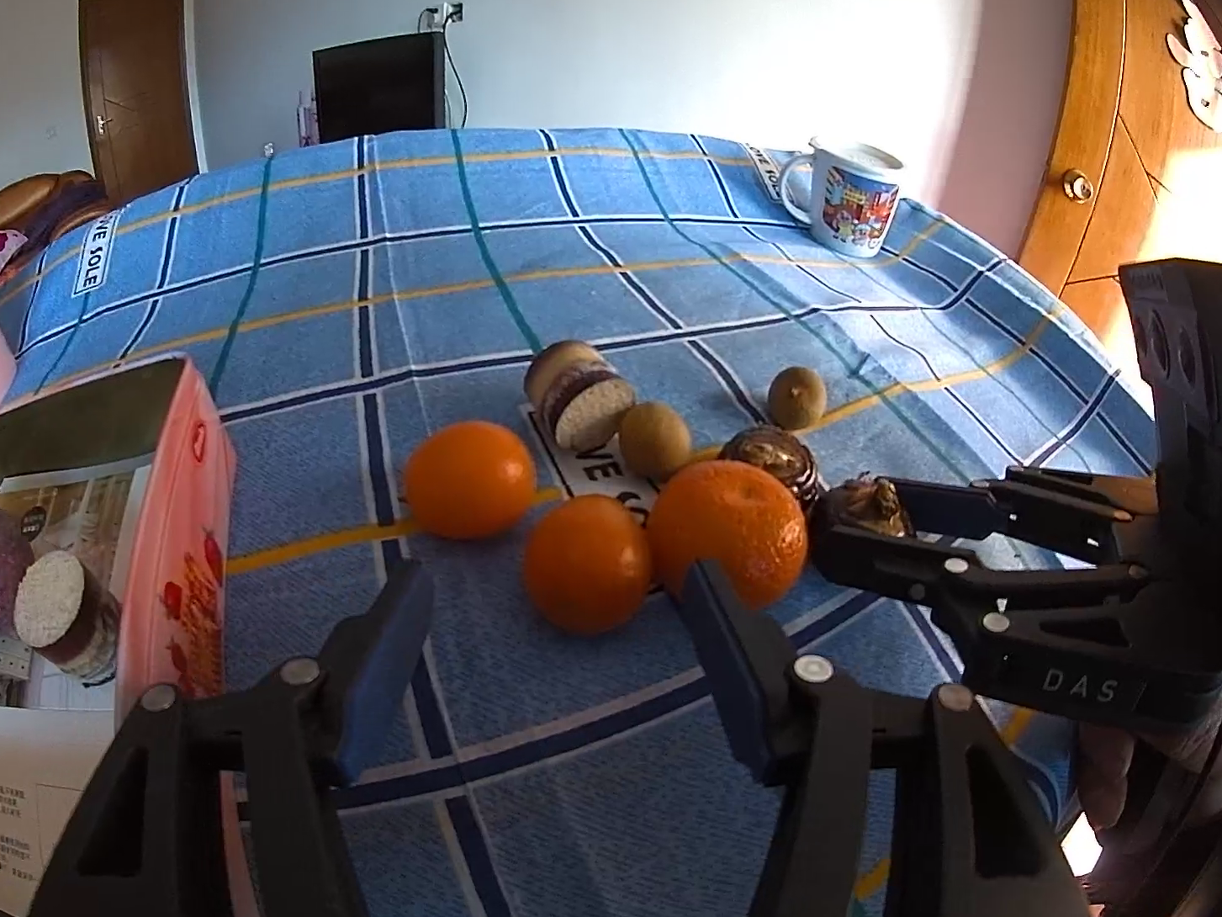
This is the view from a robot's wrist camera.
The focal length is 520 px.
> If x increases rightward in the image, is the image x of the orange near 589,559 minus the image x of the printed mug negative or positive?
A: positive B: negative
B
> If something struck the printed mug on its right as seen in the photo, would the printed mug move toward the edge or the middle of the frame?
A: the edge B: the middle
B
> A time-of-flight sensor at the camera times light round trips. Which gives the shorter round trip: the orange near 589,559 or the printed mug?
A: the orange B: the printed mug
A
